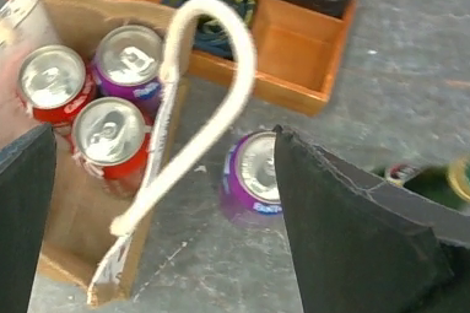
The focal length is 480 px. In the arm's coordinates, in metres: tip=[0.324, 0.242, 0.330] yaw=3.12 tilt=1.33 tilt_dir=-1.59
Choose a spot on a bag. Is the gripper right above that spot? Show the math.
Bag: at (48, 11)
Where the gripper would land: (169, 254)
Offset right in the picture: about -0.099 m
Offset up in the picture: about 0.174 m
Picture right, in the arm's axes = (cos(yaw), sin(yaw)) = (cos(3.12), sin(3.12)) = (-1.000, 0.022)
Picture up, in the arm's axes = (-sin(yaw), cos(yaw)) = (-0.022, -1.000)
Move = offset right * picture right + offset up * picture up = -0.099 * (-1.000, 0.022) + 0.174 * (-0.022, -1.000) = (0.095, -0.176) m
Goal = tip + move = (0.324, 0.242) + (0.095, -0.176) = (0.419, 0.066) m
Length of the move = sqrt(0.095^2 + (-0.176)^2) = 0.200 m
Lined up (within 0.02 m)? 0.200 >= 0.02, so no
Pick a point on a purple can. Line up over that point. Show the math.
Purple can: at (127, 60)
Where the gripper would land: (169, 254)
Offset right in the picture: about -0.034 m
Offset up in the picture: about 0.134 m
Picture right, in the arm's axes = (cos(yaw), sin(yaw)) = (cos(3.12), sin(3.12)) = (-1.000, 0.022)
Picture up, in the arm's axes = (-sin(yaw), cos(yaw)) = (-0.022, -1.000)
Move = offset right * picture right + offset up * picture up = -0.034 * (-1.000, 0.022) + 0.134 * (-0.022, -1.000) = (0.031, -0.135) m
Goal = tip + move = (0.324, 0.242) + (0.031, -0.135) = (0.355, 0.107) m
Length of the move = sqrt(0.031^2 + (-0.135)^2) = 0.139 m
Lined up to begin with (within 0.02 m)? 0.139 >= 0.02, so no
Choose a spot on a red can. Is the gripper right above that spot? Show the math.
Red can: at (55, 87)
Where the gripper would land: (169, 254)
Offset right in the picture: about -0.088 m
Offset up in the picture: about 0.110 m
Picture right, in the arm's axes = (cos(yaw), sin(yaw)) = (cos(3.12), sin(3.12)) = (-1.000, 0.022)
Picture up, in the arm's axes = (-sin(yaw), cos(yaw)) = (-0.022, -1.000)
Move = offset right * picture right + offset up * picture up = -0.088 * (-1.000, 0.022) + 0.110 * (-0.022, -1.000) = (0.086, -0.112) m
Goal = tip + move = (0.324, 0.242) + (0.086, -0.112) = (0.410, 0.130) m
Length of the move = sqrt(0.086^2 + (-0.112)^2) = 0.141 m
Lined up (within 0.02 m)? 0.141 >= 0.02, so no
